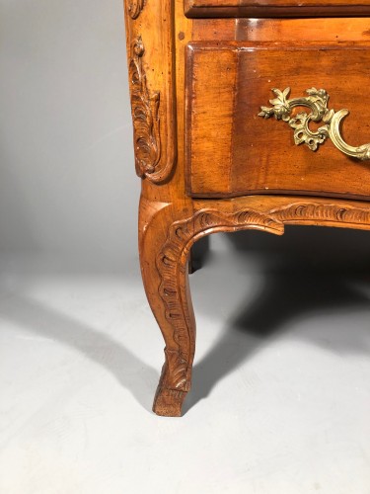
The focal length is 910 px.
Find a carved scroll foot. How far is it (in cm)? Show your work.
Pixel: (169, 300)
Opposite edges: (159, 204), (179, 415)
Span in the image = √((179 − 159)² + (415 − 204)²) = 212 px
Actual span ≈ 26.0 cm
Distance = focal length × actual span / span in the image = 910 × 26.0 / 212 = 111.6 cm
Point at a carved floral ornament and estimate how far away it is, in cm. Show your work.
Pixel: (144, 115)
Opposite edges: (136, 38), (150, 177)
Span in the image = √((150 − 136)² + (177 − 38)²) = 140 px
Actual span ≈ 15.5 cm
Distance = focal length × actual span / span in the image = 910 × 15.5 / 140 = 100.8 cm
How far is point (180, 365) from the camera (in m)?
1.192
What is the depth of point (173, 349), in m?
1.181
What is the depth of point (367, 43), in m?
0.928
